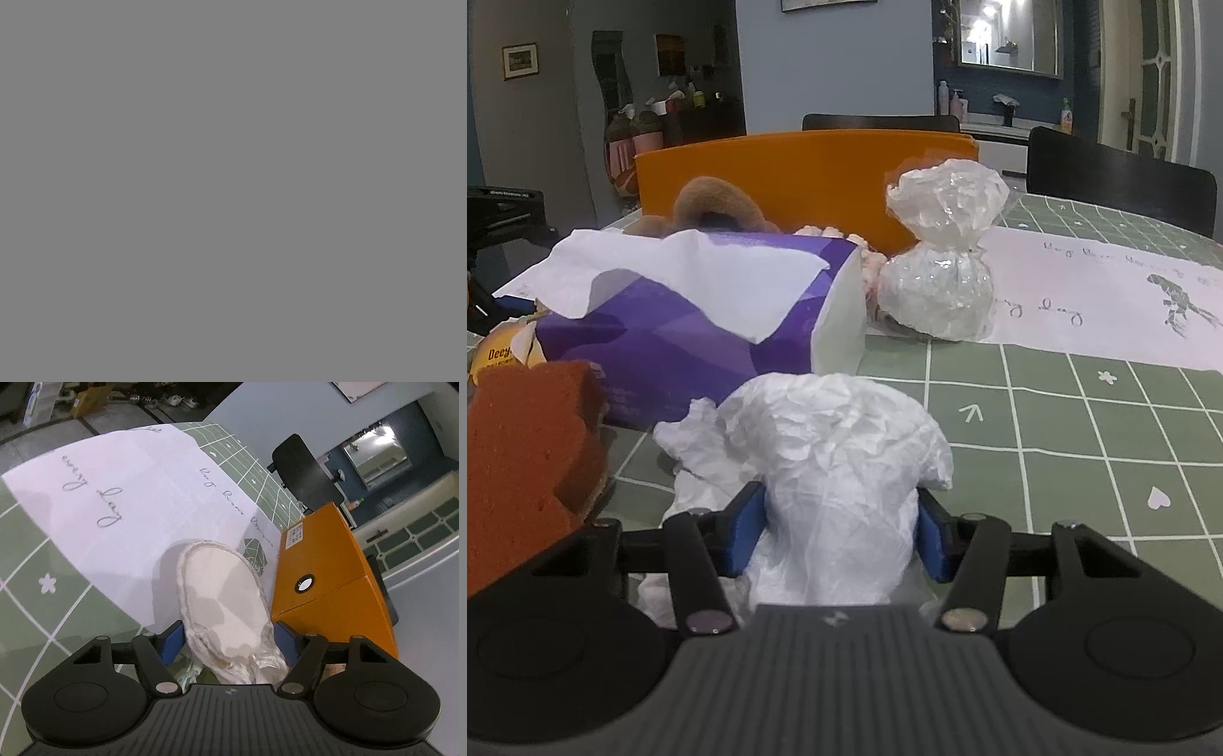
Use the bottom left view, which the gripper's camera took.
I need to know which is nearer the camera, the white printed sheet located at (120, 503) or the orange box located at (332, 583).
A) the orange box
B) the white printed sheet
B

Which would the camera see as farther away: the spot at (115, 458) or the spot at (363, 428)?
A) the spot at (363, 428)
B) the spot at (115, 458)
A

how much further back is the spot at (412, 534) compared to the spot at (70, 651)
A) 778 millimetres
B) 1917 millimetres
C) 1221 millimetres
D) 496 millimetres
C

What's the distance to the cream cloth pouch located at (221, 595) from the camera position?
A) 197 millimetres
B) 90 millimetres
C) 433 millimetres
A

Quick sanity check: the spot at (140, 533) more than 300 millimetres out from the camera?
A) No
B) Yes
A

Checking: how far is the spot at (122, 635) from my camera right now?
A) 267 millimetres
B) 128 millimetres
B

